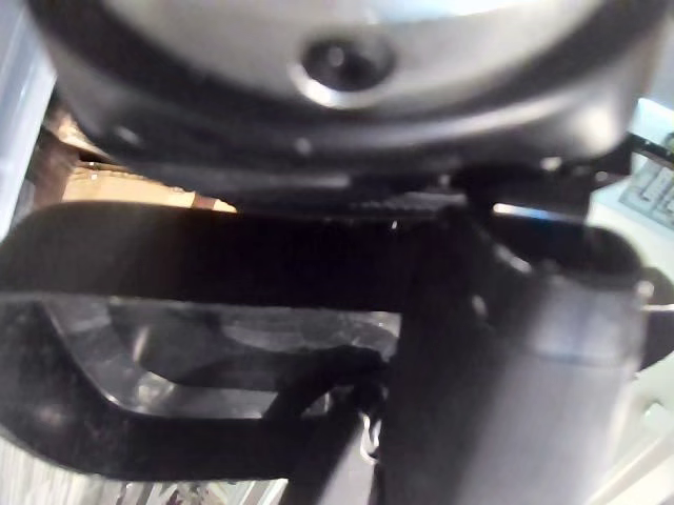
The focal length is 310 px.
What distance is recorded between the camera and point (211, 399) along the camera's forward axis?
0.157 meters

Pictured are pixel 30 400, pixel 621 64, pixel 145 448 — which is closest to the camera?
pixel 621 64

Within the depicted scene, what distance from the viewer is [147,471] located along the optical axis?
0.148 m

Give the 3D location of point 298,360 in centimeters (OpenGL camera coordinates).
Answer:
(-2.5, -4.2, -14.7)

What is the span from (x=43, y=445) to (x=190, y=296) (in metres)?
0.100

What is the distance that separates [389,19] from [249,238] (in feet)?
0.201

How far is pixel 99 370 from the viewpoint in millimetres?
130

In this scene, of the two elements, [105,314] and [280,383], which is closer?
[105,314]

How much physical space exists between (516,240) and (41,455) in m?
0.168

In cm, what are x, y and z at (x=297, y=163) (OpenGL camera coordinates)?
(-0.8, 1.7, -4.9)

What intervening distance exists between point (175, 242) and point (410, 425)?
2.90 inches

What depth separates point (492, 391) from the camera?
45mm

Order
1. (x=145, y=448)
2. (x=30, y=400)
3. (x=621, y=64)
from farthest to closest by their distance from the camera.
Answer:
(x=145, y=448) → (x=30, y=400) → (x=621, y=64)

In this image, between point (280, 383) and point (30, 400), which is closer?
point (30, 400)

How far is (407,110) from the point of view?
0.043m

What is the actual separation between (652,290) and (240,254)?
0.438 feet

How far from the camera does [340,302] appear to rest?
3.01 inches

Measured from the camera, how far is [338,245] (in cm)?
8.5

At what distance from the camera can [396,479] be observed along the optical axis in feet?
0.221

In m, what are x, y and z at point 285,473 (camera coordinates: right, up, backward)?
(-0.034, -0.107, -0.167)

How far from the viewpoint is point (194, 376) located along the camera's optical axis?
0.145 m

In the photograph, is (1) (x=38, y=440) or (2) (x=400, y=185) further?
(1) (x=38, y=440)

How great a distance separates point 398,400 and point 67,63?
0.257 feet
